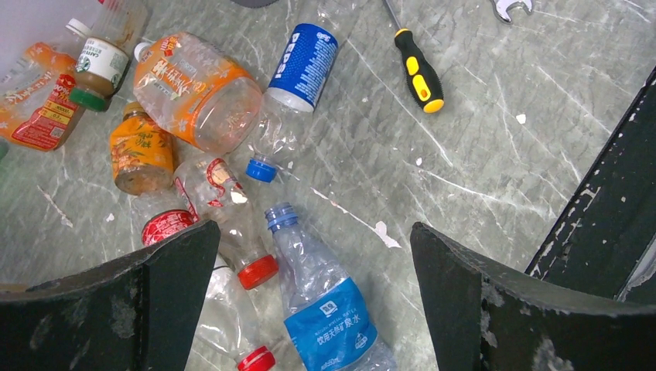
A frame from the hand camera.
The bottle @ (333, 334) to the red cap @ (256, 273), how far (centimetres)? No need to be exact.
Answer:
9 centimetres
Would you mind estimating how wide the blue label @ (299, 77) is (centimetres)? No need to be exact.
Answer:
5 centimetres
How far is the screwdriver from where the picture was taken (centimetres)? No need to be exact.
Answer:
33 centimetres
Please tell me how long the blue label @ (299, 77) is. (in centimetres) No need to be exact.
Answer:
7 centimetres
